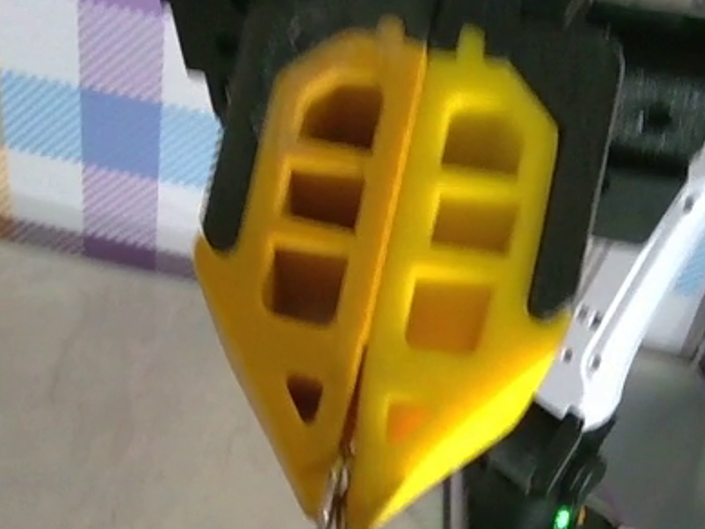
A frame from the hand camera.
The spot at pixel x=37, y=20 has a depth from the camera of 0.737 m.
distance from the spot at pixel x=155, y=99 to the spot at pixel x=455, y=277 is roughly 0.728 m
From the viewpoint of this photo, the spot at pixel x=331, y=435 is 0.089 m away.
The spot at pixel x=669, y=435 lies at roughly 0.703 m from the camera.
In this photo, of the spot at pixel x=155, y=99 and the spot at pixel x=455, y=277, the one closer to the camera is the spot at pixel x=455, y=277.
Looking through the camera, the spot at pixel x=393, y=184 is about 0.093 m away.
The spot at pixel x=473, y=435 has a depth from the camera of 0.093 m.
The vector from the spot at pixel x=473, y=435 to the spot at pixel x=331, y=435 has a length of 0.019 m.
